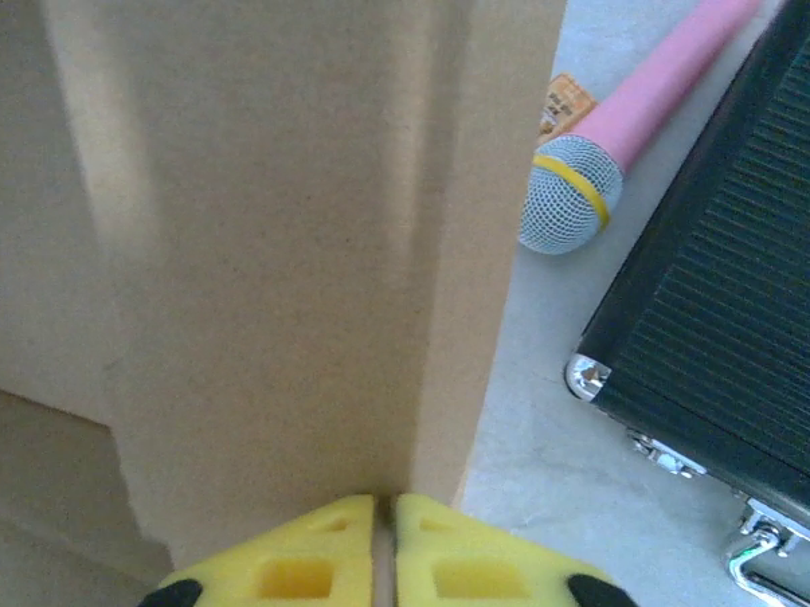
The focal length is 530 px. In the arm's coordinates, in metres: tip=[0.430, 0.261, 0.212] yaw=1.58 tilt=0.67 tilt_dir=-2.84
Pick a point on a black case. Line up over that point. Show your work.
Black case: pixel (716, 296)
Going straight down, the gripper lands at: (465, 452)
Gap right in the image ≈ 0.103 m
Gap up in the image ≈ 0.062 m
Image right, in the arm's axes = (cos(yaw), sin(yaw)) = (cos(1.58), sin(1.58)) = (-0.009, 1.000)
Image up, in the arm's axes = (-sin(yaw), cos(yaw)) = (-1.000, -0.009)
Move = gap right × image right + gap up × image up = 0.103 × (-0.009, 1.000) + 0.062 × (-1.000, -0.009) = (-0.063, 0.102) m
Target = tip + move = (0.430, 0.261) + (-0.063, 0.102) = (0.367, 0.363) m
Distance to move = √((-0.063)² + 0.102²) = 0.120 m
Already lined up (within 0.02 m)? 0.120 ≥ 0.02, so no
